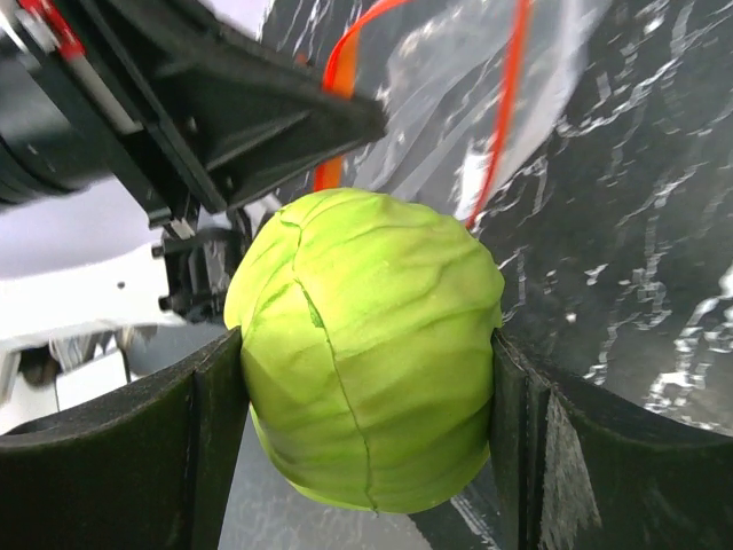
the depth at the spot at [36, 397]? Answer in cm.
145.6 centimeters
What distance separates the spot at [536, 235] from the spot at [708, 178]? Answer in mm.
113 millimeters
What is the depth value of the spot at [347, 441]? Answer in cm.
11.7 centimeters
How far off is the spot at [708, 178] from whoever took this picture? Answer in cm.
28.3 centimeters
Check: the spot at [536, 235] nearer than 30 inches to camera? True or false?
true
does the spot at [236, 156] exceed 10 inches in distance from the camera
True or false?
false
